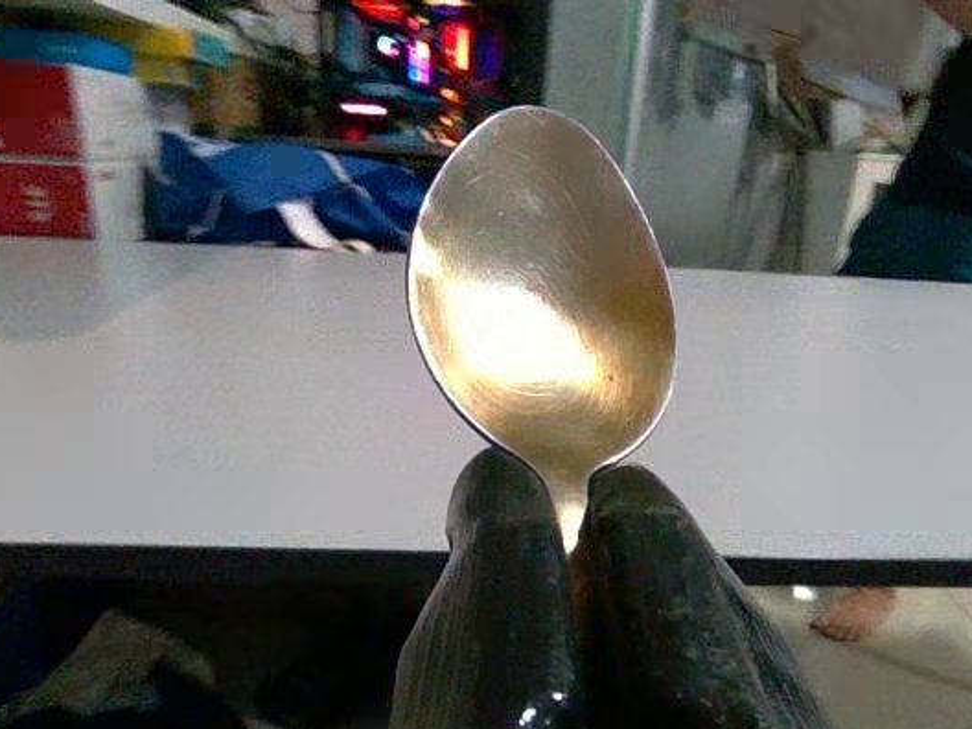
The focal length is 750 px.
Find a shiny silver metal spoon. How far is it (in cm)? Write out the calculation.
Position in the image: (542, 304)
Edge pixels: (440, 168), (650, 430)
Apparent size = √((650 - 440)² + (430 - 168)²) = 336 px
Physical size ≈ 5.2 cm
Depth = focal length × physical size / apparent size = 750 × 5.2 / 336 = 11.6 cm
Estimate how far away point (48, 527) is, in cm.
26.8
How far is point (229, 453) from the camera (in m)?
0.335
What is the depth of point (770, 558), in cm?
27.9
